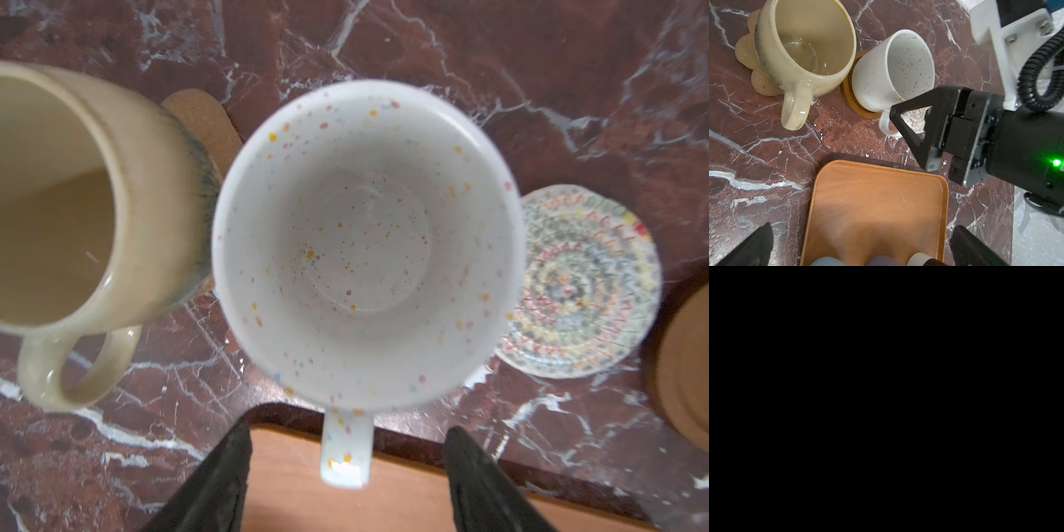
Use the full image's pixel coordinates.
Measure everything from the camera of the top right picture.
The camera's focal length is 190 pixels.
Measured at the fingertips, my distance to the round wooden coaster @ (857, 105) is 0.22 m.
